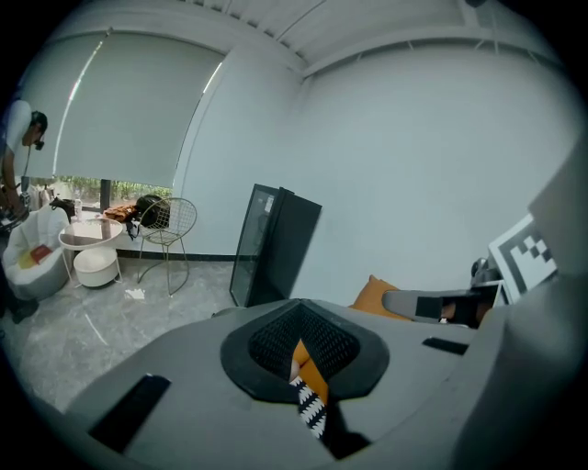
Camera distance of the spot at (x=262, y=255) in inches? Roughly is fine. 33
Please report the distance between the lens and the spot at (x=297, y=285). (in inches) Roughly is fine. 46
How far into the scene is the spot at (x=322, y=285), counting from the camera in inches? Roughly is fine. 38
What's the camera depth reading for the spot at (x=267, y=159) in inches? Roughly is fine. 61
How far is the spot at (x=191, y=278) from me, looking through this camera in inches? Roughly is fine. 46
